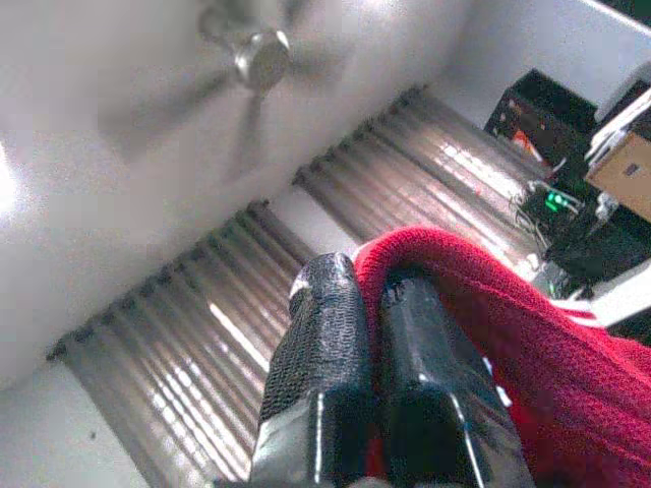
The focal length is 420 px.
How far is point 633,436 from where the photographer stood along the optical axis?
0.231 ft

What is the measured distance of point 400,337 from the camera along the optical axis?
0.215ft

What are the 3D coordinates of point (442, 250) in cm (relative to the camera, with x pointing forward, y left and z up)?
(8.3, -2.3, -0.1)

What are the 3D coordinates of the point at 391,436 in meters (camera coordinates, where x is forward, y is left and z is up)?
(0.062, -0.010, -0.029)

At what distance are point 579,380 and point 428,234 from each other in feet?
0.125

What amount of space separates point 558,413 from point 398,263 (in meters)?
0.040

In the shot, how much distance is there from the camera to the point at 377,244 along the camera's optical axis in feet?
0.270

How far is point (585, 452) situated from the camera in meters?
0.074

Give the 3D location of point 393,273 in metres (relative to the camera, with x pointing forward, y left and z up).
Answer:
(0.080, -0.013, -0.006)

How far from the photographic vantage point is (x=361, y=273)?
79mm

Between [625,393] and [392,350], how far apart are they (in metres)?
0.043

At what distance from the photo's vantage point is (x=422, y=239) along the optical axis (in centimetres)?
8.3

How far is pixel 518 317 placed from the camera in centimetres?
8.0

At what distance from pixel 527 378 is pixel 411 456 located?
33 mm

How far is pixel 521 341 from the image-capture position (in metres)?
0.080

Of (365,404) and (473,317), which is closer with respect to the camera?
(365,404)

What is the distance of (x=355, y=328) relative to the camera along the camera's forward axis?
65 millimetres

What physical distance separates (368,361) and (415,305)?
0.045ft

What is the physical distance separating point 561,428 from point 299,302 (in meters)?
0.054

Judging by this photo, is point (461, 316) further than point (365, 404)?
Yes
